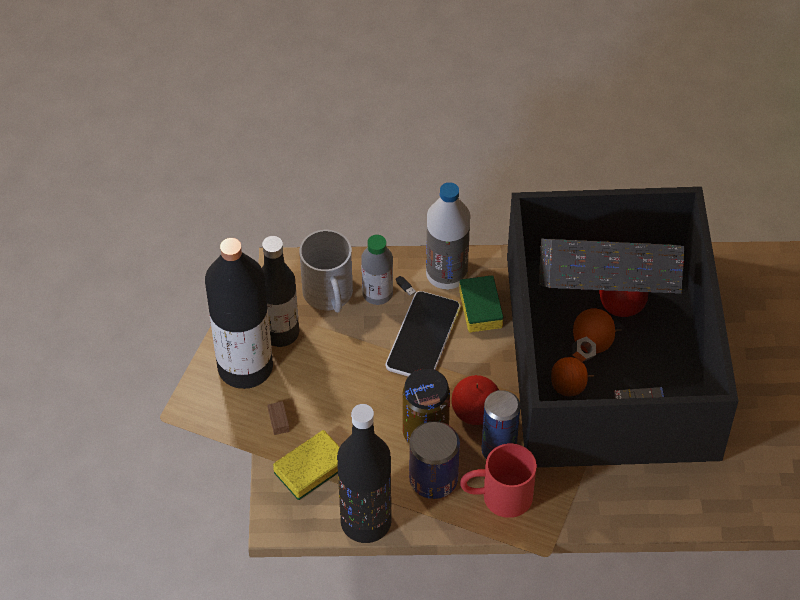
> Find the distance between the block @ [278, 418] and the camera. (in centimeters) Answer in JSON.
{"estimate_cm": 293}
> If you measured straight from the surface at [460, 135] to the phone @ [423, 333] with a ruler, what would you get? (in centimeters) Answer in JSON.
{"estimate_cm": 126}
> Let me know whether the phone @ [423, 333] is farther from the camera than 600 centimetres. Answer in JSON.
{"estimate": false}
